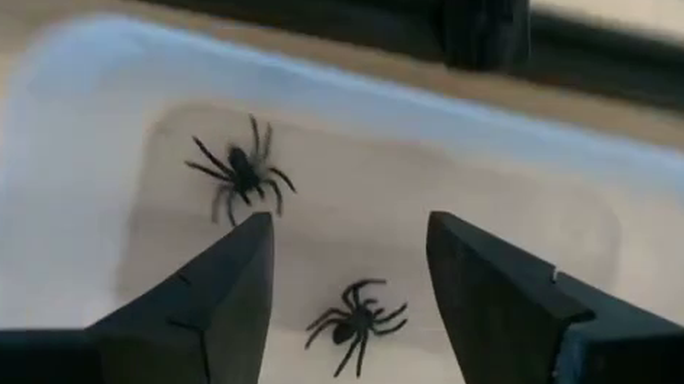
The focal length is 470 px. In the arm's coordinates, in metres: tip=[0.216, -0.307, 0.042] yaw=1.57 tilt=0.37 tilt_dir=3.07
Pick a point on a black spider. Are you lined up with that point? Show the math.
Black spider: pixel (357, 319)
Where the gripper would land: (341, 207)
Gap right in the image ≈ 0.005 m
Gap up in the image ≈ -0.038 m
Image right, in the arm's axes = (cos(yaw), sin(yaw)) = (cos(1.57), sin(1.57)) = (0.001, 1.000)
Image up, in the arm's axes = (-sin(yaw), cos(yaw)) = (-1.000, 0.001)
Move = gap right × image right + gap up × image up = 0.005 × (0.001, 1.000) + (-0.038) × (-1.000, 0.001) = (0.038, 0.005) m
Goal = tip + move = (0.216, -0.307) + (0.038, 0.005) = (0.254, -0.302) m
Length of the move = √(0.038² + 0.005²) = 0.038 m
Lined up (within 0.02 m)? 0.038 ≥ 0.02, so no
